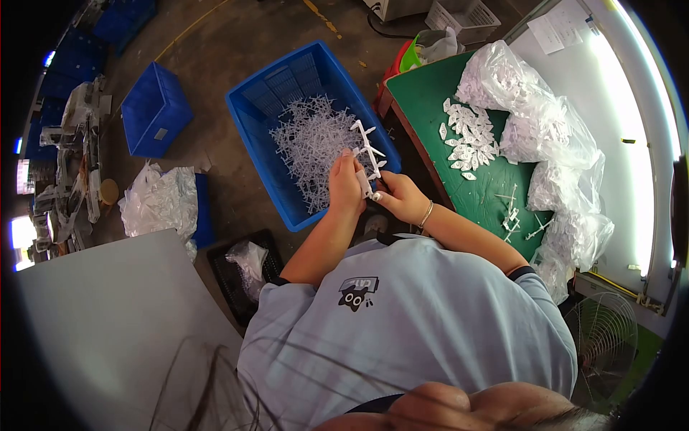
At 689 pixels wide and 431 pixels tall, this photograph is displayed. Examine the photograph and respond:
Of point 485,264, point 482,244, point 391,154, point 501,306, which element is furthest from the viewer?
point 391,154

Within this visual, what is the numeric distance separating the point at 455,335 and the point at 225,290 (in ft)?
4.664

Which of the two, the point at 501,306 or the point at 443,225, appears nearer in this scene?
the point at 501,306

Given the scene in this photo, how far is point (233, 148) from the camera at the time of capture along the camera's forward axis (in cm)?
141.0

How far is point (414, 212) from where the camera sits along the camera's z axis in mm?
368

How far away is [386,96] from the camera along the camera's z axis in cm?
69.1

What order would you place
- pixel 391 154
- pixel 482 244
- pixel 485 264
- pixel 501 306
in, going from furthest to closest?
pixel 391 154
pixel 482 244
pixel 485 264
pixel 501 306

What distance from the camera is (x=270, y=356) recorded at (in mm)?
196

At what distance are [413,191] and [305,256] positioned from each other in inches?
8.90

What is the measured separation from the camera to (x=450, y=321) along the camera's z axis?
19.7 centimetres

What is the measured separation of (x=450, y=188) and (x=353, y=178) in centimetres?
41.3

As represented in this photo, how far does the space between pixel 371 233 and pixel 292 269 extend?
39.36 inches

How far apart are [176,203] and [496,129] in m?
1.656

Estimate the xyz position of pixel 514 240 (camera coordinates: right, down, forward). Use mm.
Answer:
(624, 112, 669)

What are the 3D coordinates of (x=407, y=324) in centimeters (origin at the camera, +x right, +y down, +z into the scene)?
(5.9, 12.0, 20.5)

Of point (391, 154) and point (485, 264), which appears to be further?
point (391, 154)

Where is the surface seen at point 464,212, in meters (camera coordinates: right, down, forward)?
(0.367, 0.006, 0.653)

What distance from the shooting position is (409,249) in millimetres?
300

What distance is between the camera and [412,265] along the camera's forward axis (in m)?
0.264

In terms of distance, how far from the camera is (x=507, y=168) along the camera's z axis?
63.7 cm

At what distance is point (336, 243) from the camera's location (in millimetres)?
380

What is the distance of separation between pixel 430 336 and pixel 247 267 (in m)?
1.197
